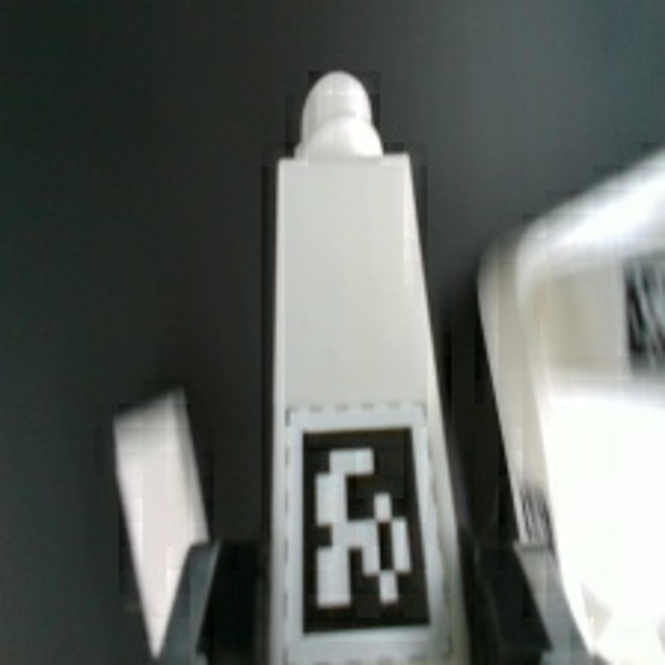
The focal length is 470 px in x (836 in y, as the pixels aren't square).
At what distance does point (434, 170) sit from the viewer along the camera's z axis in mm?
220

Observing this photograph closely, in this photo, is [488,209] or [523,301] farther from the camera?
[488,209]

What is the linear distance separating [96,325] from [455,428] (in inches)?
6.34

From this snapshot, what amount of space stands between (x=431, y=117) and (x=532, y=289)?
6.3cm

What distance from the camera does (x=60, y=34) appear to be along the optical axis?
18.9cm

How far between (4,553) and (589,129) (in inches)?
11.24

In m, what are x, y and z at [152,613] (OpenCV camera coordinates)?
(-0.077, 0.067, 0.197)

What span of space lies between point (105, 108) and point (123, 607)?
118 mm

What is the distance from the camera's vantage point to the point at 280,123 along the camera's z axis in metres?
0.21

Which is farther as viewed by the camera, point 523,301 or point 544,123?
point 544,123

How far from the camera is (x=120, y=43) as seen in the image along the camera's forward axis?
194 mm

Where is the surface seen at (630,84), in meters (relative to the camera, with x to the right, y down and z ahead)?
(0.150, -0.070, 0.239)

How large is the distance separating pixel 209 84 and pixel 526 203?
15.2 centimetres

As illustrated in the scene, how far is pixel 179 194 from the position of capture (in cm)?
20.0

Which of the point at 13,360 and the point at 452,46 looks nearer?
the point at 13,360

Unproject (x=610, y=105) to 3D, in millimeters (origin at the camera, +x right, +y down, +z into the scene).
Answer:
(137, -63, 237)

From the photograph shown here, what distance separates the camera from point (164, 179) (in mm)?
199

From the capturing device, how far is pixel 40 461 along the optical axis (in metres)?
0.19

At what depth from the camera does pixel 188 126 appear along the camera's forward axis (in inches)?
7.88

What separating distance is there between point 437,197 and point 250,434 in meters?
0.11

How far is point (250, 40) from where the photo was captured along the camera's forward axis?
0.670ft
